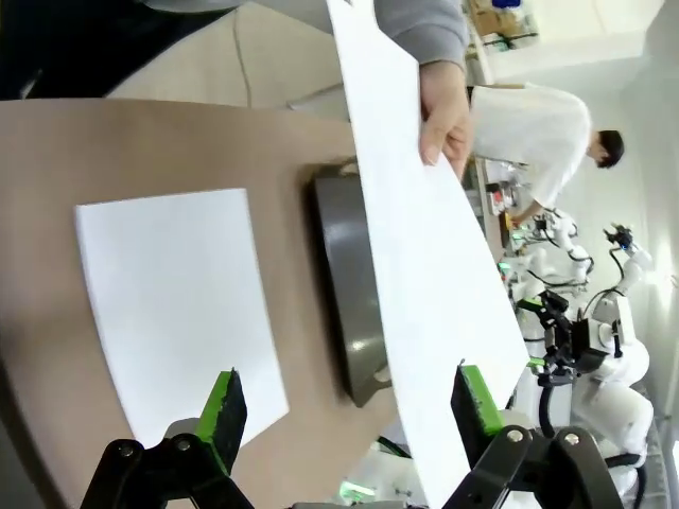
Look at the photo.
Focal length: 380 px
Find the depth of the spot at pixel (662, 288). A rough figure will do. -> 354 cm from the camera.
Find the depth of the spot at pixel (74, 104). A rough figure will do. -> 26 cm from the camera.
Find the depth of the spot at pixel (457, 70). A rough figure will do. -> 30 cm from the camera.
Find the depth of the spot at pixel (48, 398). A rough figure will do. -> 23 cm from the camera.
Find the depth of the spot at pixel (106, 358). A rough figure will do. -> 28 cm from the camera.
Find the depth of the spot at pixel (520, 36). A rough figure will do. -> 354 cm from the camera.
